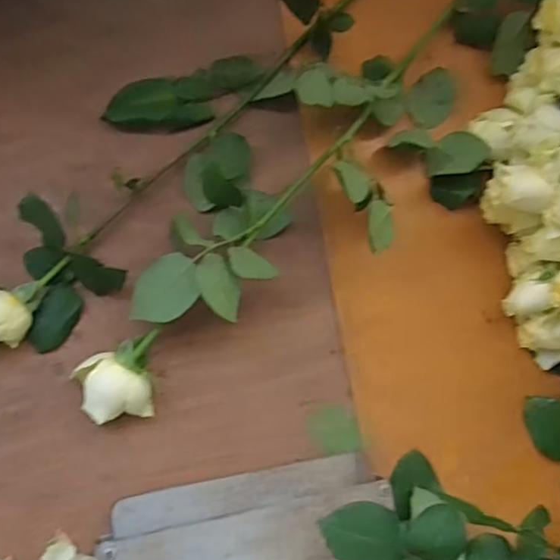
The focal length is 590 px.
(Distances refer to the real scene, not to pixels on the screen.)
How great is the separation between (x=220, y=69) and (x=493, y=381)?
34.1cm

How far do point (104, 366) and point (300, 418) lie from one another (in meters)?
0.160

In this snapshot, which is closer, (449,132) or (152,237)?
(152,237)

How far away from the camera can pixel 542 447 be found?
1.631 ft

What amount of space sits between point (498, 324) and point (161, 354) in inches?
11.10

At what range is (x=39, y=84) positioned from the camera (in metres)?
0.470

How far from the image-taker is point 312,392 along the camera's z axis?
473 millimetres

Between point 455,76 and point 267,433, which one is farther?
point 455,76

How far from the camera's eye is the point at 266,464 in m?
0.452

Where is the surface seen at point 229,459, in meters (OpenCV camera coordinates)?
(-0.039, 0.138, 0.445)

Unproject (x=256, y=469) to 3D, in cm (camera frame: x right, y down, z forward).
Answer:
(-1.9, 14.6, 44.8)

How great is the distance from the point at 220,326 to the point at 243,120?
6.72 inches

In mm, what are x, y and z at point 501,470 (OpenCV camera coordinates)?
(181, 158, 494)

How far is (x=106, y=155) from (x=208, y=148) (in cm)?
8.1

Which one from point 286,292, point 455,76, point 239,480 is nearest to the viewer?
point 239,480

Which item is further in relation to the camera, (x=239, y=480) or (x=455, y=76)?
(x=455, y=76)

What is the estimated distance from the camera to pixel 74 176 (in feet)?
1.501

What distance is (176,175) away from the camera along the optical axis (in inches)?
18.23

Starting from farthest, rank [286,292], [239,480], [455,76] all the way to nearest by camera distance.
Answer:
[455,76] > [286,292] > [239,480]

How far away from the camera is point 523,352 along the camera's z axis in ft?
1.668

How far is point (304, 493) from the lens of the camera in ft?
1.421

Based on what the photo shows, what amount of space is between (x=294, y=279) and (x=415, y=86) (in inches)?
7.71

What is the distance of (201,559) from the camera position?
0.410 metres
